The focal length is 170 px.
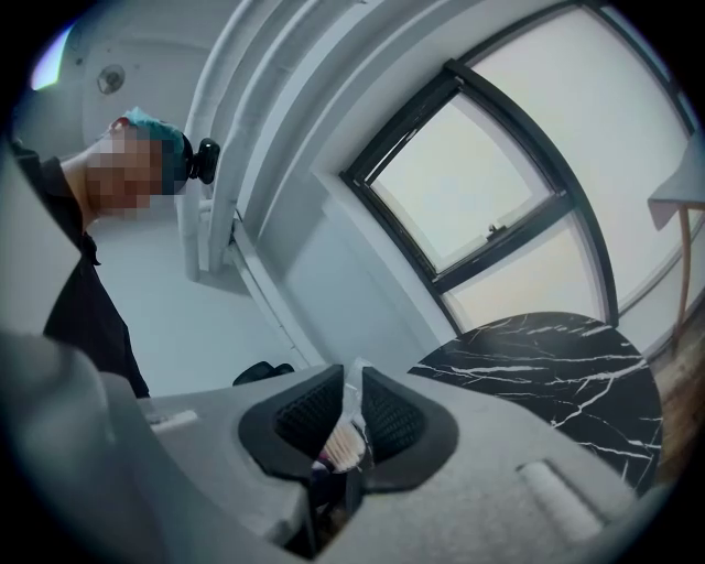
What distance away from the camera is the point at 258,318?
125.4cm

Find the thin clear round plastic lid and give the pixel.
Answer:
(355, 389)

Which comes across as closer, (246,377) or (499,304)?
(499,304)

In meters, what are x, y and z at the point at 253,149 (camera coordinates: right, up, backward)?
(-0.480, 0.633, -0.591)

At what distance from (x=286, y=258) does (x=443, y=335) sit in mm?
1038

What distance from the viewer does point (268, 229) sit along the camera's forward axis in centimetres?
109.3

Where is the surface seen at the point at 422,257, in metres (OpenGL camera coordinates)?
(0.377, 0.139, -0.883)

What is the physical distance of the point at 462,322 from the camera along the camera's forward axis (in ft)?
2.91

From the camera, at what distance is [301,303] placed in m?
1.14

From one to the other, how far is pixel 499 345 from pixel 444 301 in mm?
458

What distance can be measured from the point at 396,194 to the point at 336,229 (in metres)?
0.44

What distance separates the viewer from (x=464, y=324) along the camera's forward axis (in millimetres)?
890

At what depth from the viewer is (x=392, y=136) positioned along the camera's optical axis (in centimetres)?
72.5

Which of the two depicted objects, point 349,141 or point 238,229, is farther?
point 238,229

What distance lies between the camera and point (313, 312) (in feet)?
3.58

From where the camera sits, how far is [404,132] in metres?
0.69

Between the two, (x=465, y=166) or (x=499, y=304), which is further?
(x=499, y=304)

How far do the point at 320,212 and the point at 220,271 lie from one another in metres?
1.11
